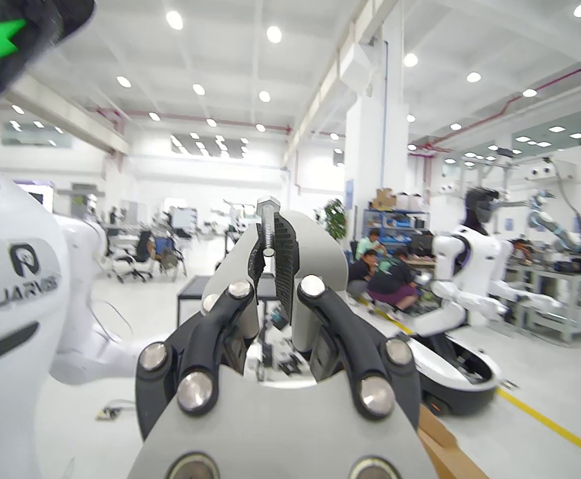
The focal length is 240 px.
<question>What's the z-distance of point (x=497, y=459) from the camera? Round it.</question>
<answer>1.2 meters</answer>
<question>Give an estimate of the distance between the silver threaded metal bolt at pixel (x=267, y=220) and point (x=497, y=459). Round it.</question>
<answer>2.0 meters</answer>
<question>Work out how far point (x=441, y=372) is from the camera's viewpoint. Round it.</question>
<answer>1.6 meters</answer>
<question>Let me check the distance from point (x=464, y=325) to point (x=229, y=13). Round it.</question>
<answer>5.3 meters</answer>
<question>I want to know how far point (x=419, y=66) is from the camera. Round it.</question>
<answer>4.6 meters</answer>
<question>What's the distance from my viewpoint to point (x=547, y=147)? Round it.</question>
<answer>5.0 meters</answer>
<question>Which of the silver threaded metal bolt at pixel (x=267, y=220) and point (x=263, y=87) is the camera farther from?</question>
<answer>point (x=263, y=87)</answer>
